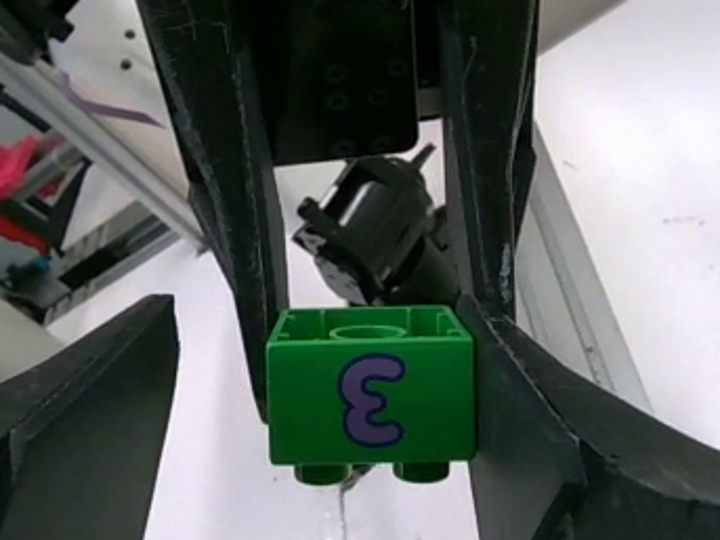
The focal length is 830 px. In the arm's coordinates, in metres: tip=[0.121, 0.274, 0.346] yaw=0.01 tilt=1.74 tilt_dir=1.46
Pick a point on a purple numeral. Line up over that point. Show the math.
Purple numeral: at (372, 370)
Going straight down, the gripper lands at: (313, 314)
Gap right in the picture ≈ 0.014 m
Gap up in the picture ≈ -0.021 m
Picture right, in the arm's axes = (cos(yaw), sin(yaw)) = (cos(0.01), sin(0.01)) = (1.000, 0.010)
Picture up, in the arm's axes = (-sin(yaw), cos(yaw)) = (-0.010, 1.000)
Move = gap right × picture right + gap up × picture up = 0.014 × (1.000, 0.010) + (-0.021) × (-0.010, 1.000) = (0.014, -0.021) m
Goal = tip + move = (0.121, 0.274) + (0.014, -0.021) = (0.135, 0.253) m
Distance to move = √(0.014² + (-0.021)²) = 0.025 m
Lined up to begin with (within 0.02 m)? 0.025 ≥ 0.02, so no
